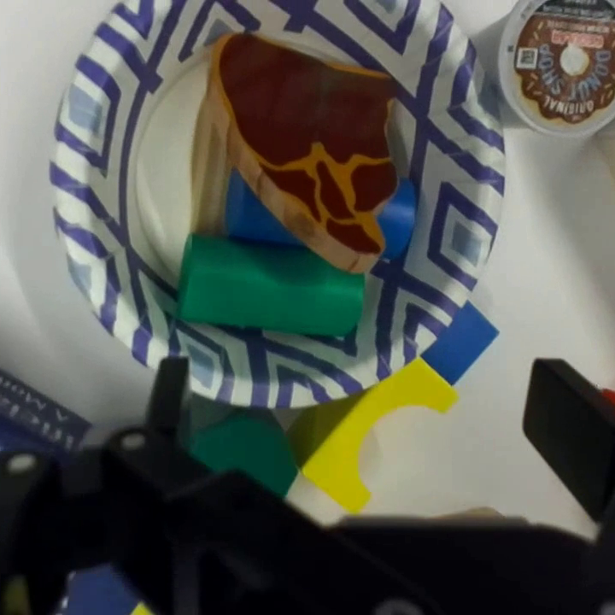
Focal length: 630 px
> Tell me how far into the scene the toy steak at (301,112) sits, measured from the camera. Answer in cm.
20.8 cm.
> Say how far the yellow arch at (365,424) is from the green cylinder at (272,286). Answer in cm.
6.5 cm.
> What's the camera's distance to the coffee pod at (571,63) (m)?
0.205 m.
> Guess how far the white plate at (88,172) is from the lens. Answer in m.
0.198 m.
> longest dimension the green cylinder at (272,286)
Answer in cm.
6.5 cm.
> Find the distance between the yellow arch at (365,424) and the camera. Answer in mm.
235 mm.
